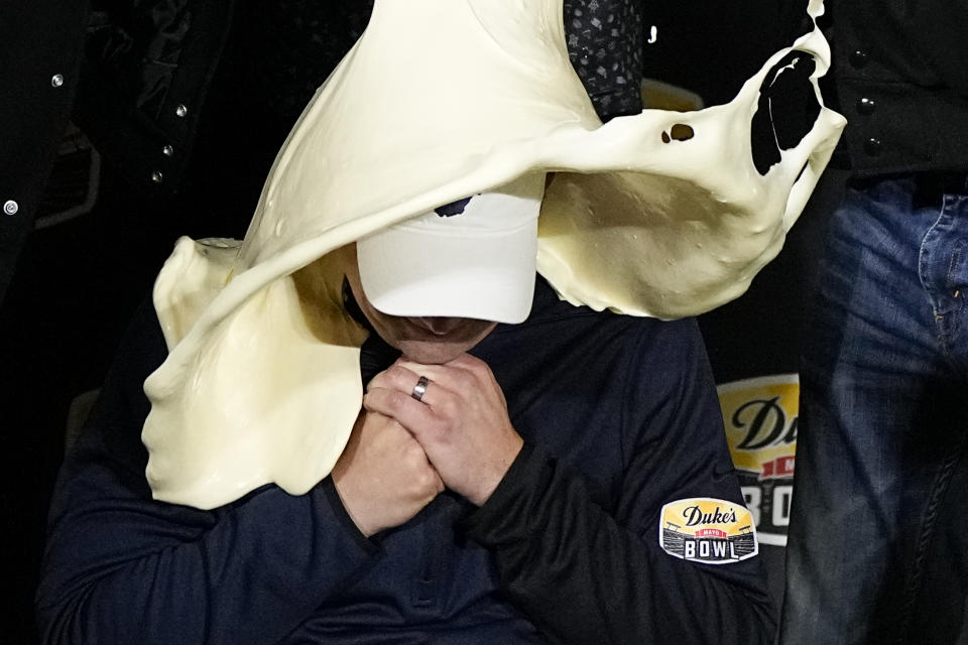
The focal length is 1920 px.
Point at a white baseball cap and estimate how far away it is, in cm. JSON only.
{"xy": [459, 257], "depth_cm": 161.1}
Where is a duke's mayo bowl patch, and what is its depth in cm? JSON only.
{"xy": [707, 531], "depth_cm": 193.2}
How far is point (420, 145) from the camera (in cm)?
154.3
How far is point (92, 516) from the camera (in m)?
1.888
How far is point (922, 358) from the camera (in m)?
2.218
